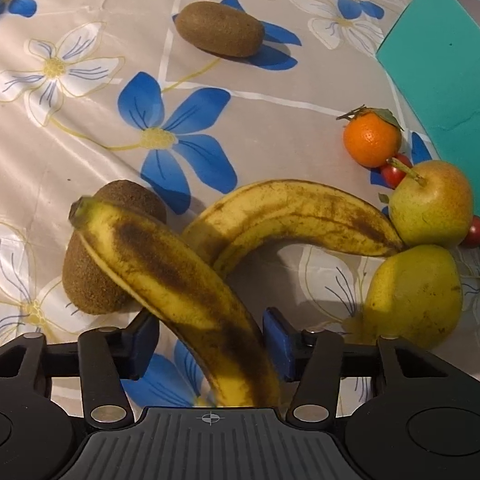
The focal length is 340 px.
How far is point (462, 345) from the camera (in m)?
0.203
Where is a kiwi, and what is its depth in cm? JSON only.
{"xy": [89, 289], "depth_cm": 16.1}
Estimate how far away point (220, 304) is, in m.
0.127
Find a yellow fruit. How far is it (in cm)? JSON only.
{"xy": [148, 260], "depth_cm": 12.0}
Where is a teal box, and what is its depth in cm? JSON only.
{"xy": [469, 99], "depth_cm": 19.2}
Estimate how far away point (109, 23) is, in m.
0.244
